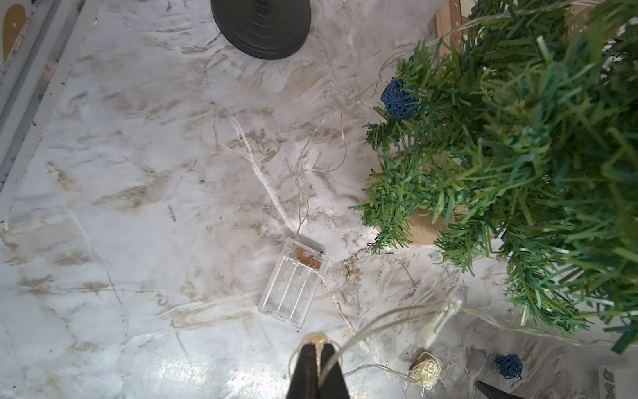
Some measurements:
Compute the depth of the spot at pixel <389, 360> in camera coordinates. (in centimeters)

31.4 cm from the camera.

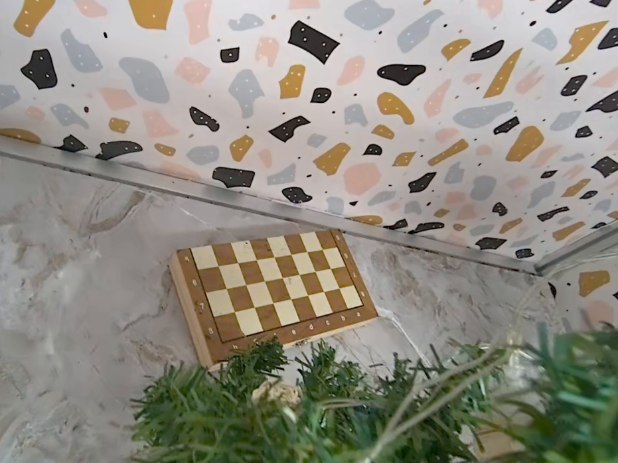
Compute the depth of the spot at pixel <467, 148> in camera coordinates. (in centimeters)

63.5 cm from the camera.

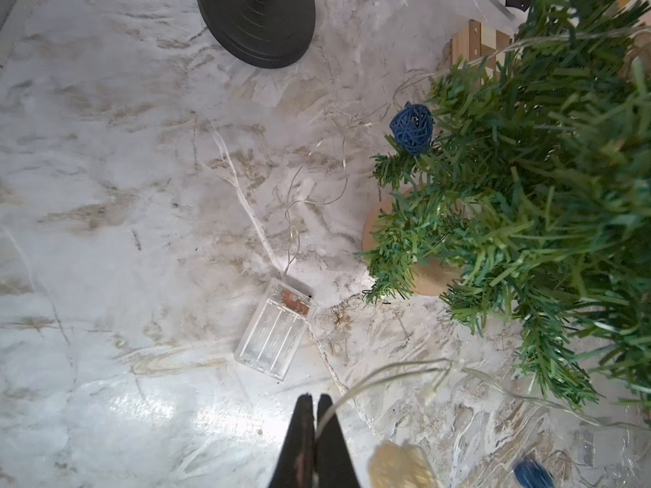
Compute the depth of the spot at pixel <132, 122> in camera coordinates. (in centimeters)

23.5 cm from the camera.

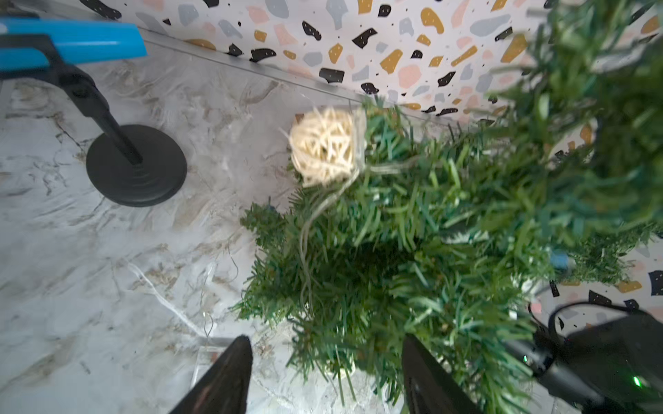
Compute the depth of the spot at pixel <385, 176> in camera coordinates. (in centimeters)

10.8 cm from the camera.

